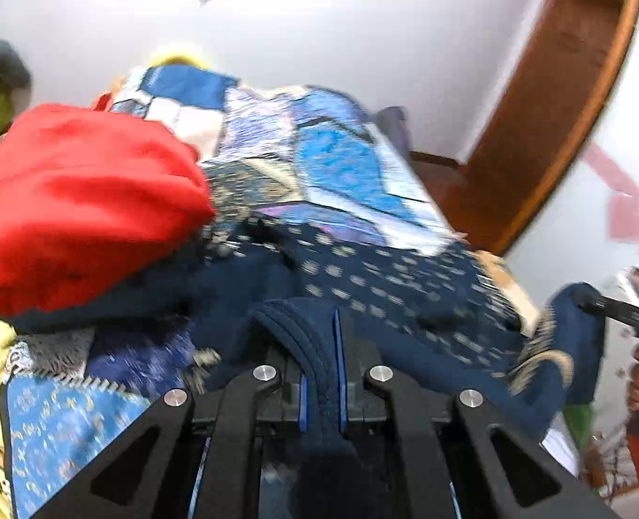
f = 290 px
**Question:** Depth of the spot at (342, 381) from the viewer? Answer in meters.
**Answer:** 0.078 m

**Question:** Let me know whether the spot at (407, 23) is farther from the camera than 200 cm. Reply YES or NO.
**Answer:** NO

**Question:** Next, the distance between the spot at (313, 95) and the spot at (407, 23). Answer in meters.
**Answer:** 1.091 m

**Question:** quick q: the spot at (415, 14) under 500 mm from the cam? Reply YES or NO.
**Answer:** NO

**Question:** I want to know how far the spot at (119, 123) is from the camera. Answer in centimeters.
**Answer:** 19.4 cm

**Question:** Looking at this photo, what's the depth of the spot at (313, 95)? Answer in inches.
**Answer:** 26.0 in

